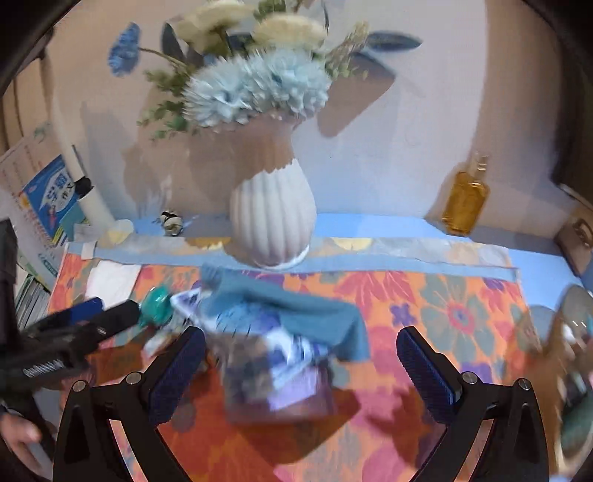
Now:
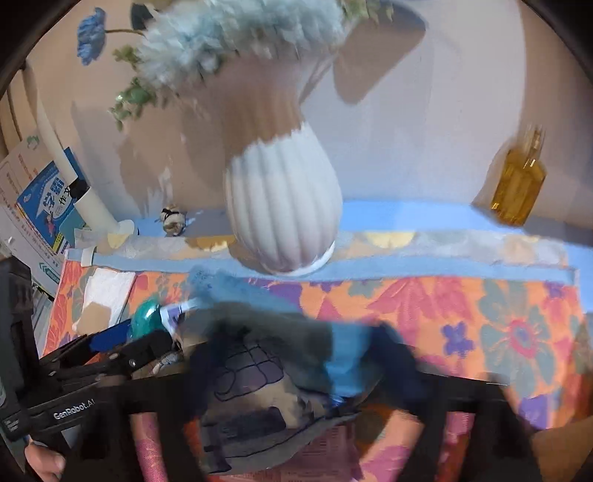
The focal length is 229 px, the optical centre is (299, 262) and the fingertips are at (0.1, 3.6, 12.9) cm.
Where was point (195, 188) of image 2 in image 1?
[193, 195]
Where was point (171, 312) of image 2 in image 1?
[182, 296]
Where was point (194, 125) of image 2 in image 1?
[200, 143]
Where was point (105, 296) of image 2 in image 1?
[109, 285]
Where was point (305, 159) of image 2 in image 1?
[293, 185]
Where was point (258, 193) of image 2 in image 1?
[260, 208]
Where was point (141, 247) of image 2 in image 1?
[142, 243]
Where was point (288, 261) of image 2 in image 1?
[276, 258]
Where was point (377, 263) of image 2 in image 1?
[341, 260]
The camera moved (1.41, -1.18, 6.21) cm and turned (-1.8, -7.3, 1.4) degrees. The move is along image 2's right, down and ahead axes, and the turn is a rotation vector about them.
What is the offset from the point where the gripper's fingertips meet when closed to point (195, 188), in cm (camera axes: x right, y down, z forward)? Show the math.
In image 1: (193, 195)
Lens distortion: noticeable, but triangulation still works here
Corrected for the turn = (193, 195) rotated by (1.8, 7.3, -1.4) degrees = (224, 193)
Parallax in x = 224 - 195 = 29 px
Pixels from centre = 224 - 299 = -75 px
Depth = (focal length * move right - pixels from centre * move ahead) / parallax = (229 * 1.41 - (-75) * 6.21) / 29 = (322.89 - (-465.75)) / 29 = 788.64 / 29 = 27.2 cm
Right of the camera ≈ -13.9 cm
Down from the camera ≈ -10.0 cm
From the fingertips = (right, down, depth) - fingertips = (-13.9, -10.0, 27.2) - (0.1, 3.6, 12.9) = (-14.0, -13.6, 14.3) cm
If I closed now, would that point be between the fingertips? no
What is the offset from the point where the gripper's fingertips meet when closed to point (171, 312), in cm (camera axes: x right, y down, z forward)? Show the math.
In image 1: (182, 296)
Lens distortion: too large to triangulate
Depth by eye ≈ 14.7 cm
Right of the camera ≈ -9.4 cm
Down from the camera ≈ 3.6 cm
From the fingertips = (right, down, depth) - fingertips = (-9.4, 3.6, 14.7) - (0.1, 3.6, 12.9) = (-9.5, 0.0, 1.8) cm
If I closed now, would that point be between the fingertips? no
